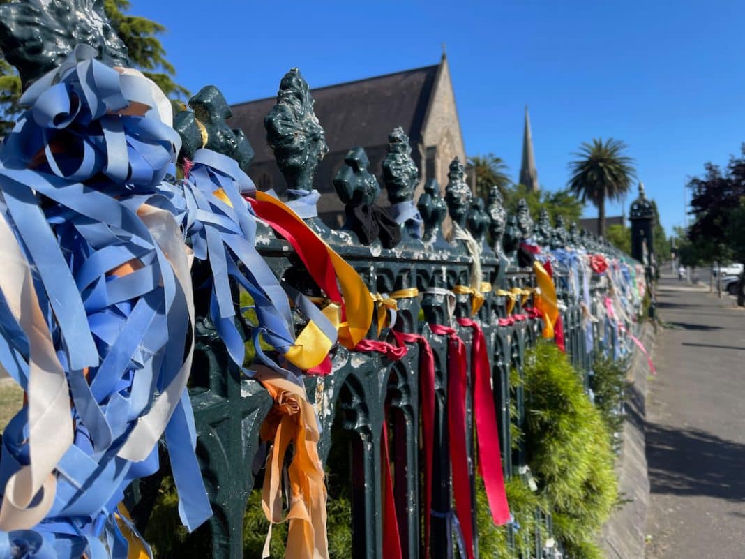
How far off is the red satin ribbon seen at [487, 426] from whoever took this picture? -> ~138.9 cm
Which has the larger depth value, the orange ribbon seen at [545, 299] or the blue ribbon bundle seen at [230, 249]? -> the orange ribbon
Is the point at [10, 16] in excess of 36 cm from the lens? -> yes
